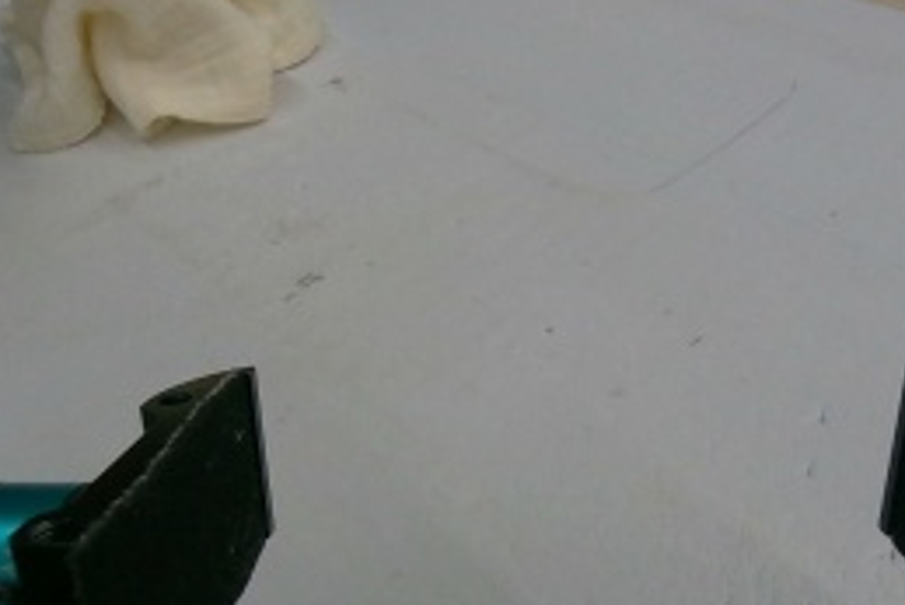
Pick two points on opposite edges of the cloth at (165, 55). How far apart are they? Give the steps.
Actual span ≈ 12.9 cm
Opposite edges: (15, 55), (309, 55)
Apparent span = 309 − 15 = 294 px
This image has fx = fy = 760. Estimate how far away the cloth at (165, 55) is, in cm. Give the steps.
Depth = focal length × actual span / apparent span = 760 × 12.9 / 294 = 33.3 cm
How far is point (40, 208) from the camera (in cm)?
28.9
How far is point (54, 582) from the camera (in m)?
0.061
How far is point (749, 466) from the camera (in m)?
0.195
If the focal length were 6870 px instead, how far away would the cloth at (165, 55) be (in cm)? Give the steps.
Depth = focal length × actual span / apparent span = 6870 × 12.9 / 294 = 301.4 cm
